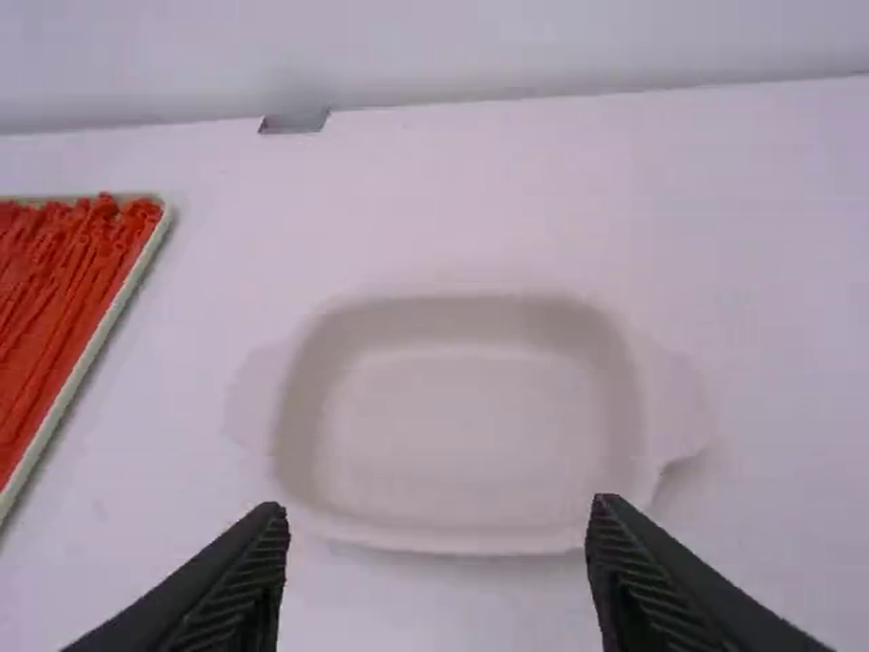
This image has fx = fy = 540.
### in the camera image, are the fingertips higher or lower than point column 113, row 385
lower

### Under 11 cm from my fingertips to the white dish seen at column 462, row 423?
no

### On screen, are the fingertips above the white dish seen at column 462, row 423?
no

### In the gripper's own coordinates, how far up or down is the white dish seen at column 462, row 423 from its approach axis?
10.3 cm down

